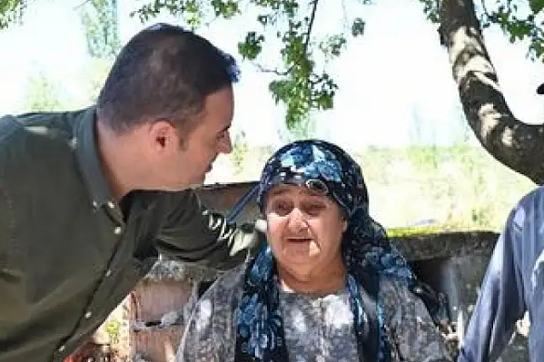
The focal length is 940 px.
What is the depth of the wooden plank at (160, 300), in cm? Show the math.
Endpoints: (130, 296), (189, 296)
Physical size ≈ 27.4 cm
Apparent size = 189 − 130 = 59 px
Distance from the camera = focal length × physical size ÷ apparent size = 940 × 27.4 ÷ 59 = 436.5 cm
